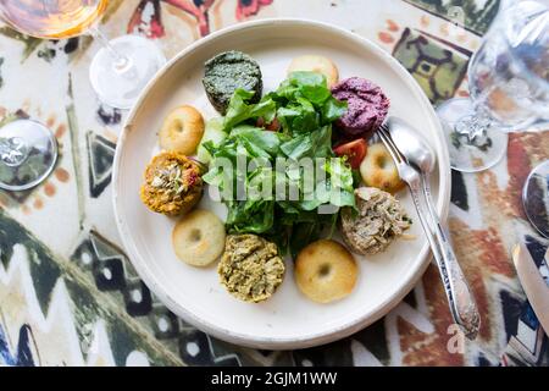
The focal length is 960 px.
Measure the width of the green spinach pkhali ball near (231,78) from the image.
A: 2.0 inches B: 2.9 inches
A

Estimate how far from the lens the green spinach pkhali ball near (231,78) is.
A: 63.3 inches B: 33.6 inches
B

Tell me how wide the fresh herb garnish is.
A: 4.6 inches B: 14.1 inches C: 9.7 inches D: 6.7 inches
A

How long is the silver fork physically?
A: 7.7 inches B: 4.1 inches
A

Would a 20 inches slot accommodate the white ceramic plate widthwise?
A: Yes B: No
A

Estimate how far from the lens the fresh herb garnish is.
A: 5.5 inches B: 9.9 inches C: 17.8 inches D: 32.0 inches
D

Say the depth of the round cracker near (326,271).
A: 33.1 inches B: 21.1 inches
A

